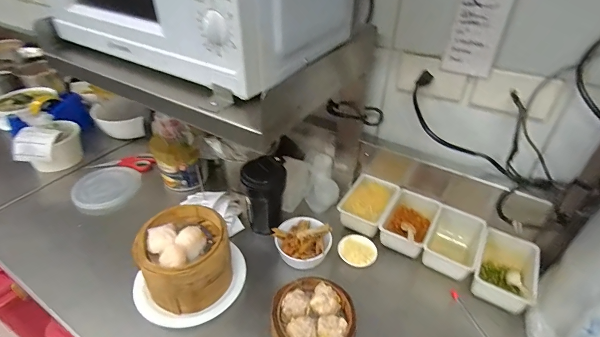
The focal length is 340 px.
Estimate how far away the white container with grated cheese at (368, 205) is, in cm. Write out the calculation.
Opposite edges: (379, 178), (351, 230)
Physical size ≈ 12.5 cm
Apparent size = √((379 − 351)² + (230 − 178)²) = 59 px
Depth = focal length × physical size ÷ apparent size = 340 × 12.5 ÷ 59 = 72.0 cm
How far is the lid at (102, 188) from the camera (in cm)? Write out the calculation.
Opposite edges: (71, 200), (141, 176)
Physical size ≈ 17.9 cm
Apparent size = √((141 − 71)² + (200 − 176)²) = 74 px
Depth = focal length × physical size ÷ apparent size = 340 × 17.9 ÷ 74 = 82.2 cm
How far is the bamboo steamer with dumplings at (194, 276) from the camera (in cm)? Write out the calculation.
Opposite edges: (181, 205), (181, 314)
Physical size ≈ 18.9 cm
Apparent size = 314 − 205 = 109 px
Depth = focal length × physical size ÷ apparent size = 340 × 18.9 ÷ 109 = 59.0 cm
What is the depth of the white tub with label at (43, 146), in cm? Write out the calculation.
Opposite edges: (11, 147), (82, 147)
Physical size ≈ 18.6 cm
Apparent size = 82 − 11 = 71 px
Depth = focal length × physical size ÷ apparent size = 340 × 18.6 ÷ 71 = 89.1 cm
